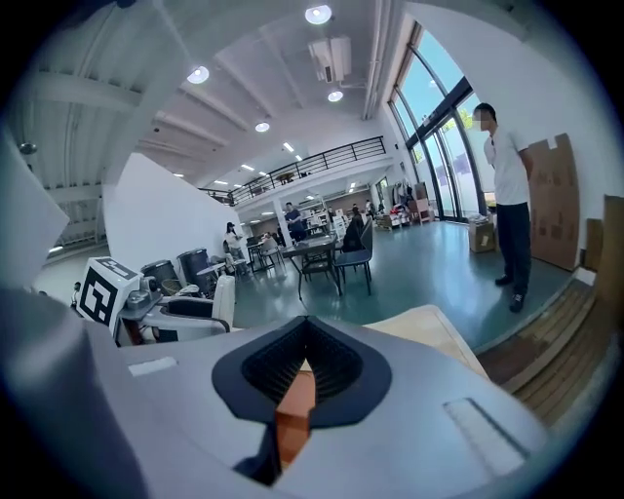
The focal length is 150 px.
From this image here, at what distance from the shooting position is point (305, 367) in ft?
1.218

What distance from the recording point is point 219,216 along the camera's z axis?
161.79 inches

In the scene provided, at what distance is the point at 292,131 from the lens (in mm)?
5219

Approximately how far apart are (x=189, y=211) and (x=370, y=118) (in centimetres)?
717.9

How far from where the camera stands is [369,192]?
6279 mm

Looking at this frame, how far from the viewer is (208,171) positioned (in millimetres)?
5796

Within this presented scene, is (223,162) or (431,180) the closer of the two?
(431,180)

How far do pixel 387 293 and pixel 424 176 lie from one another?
4.188 m

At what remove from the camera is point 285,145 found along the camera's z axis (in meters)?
5.665

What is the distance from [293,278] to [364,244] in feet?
5.448

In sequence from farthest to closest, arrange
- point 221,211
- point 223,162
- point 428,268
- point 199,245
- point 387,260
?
point 223,162 > point 221,211 > point 199,245 > point 387,260 > point 428,268

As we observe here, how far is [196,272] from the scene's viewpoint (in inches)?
95.92

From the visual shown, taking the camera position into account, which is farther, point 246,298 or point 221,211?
point 221,211

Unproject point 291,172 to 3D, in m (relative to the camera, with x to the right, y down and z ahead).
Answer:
(-0.885, -3.161, 6.059)

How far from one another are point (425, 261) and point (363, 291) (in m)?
1.045

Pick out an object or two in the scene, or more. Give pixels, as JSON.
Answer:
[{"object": "orange-brown box", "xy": [292, 414]}, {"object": "person", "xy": [506, 194]}]

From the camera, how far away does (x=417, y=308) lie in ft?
1.730

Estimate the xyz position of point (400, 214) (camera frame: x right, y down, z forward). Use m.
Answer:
(2.611, -0.899, 3.939)
